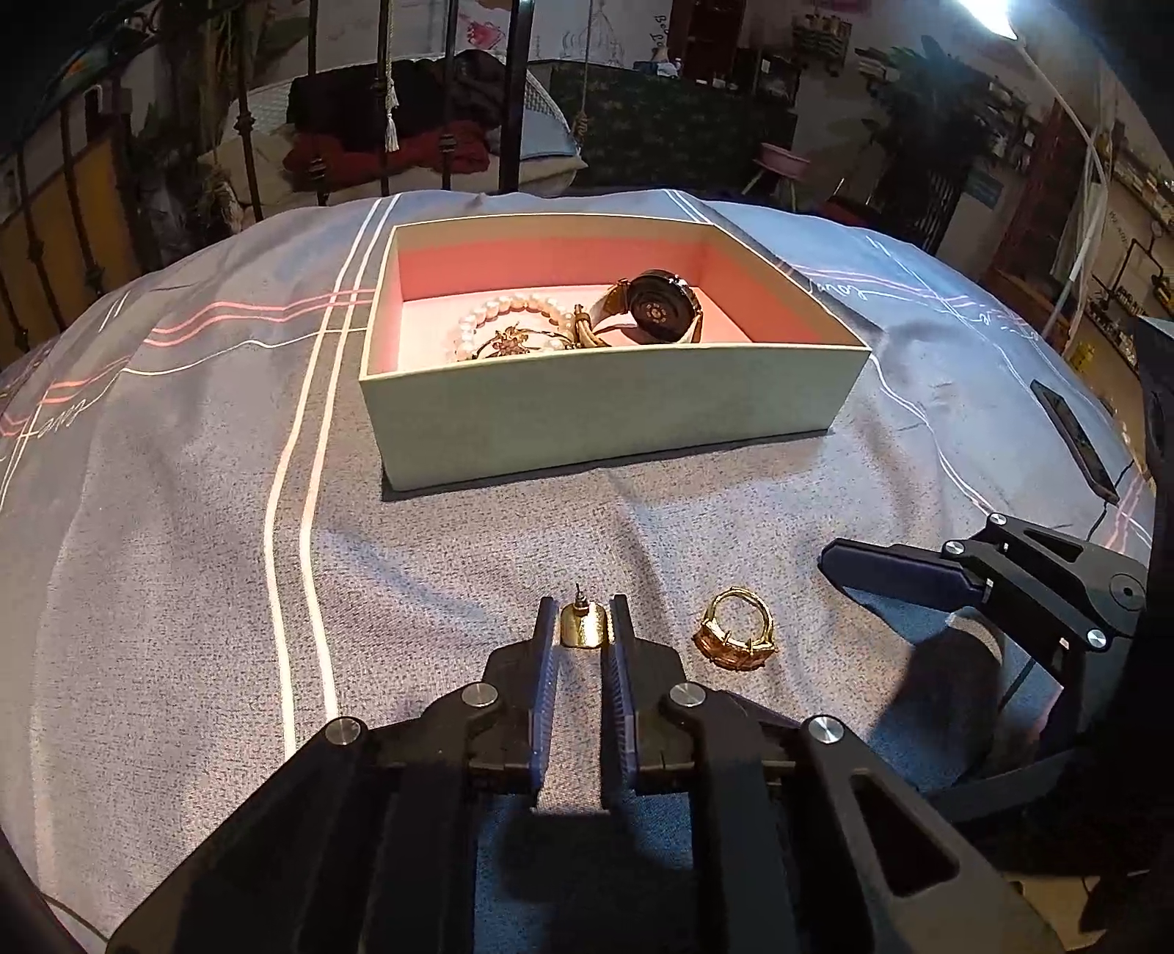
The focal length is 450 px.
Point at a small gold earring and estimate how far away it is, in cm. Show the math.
Pixel: (585, 626)
Edges: (584, 594), (584, 649)
Span in pixels = 649 - 594 = 55 px
Actual span ≈ 1.5 cm
Distance = focal length × actual span / span in pixels = 450 × 1.5 / 55 = 12.3 cm
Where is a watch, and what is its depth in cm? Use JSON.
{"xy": [657, 309], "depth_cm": 21.0}
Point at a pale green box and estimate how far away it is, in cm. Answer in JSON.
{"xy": [610, 412], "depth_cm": 14.7}
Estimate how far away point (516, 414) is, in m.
0.136
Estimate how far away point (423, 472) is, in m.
0.143
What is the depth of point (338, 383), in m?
0.178
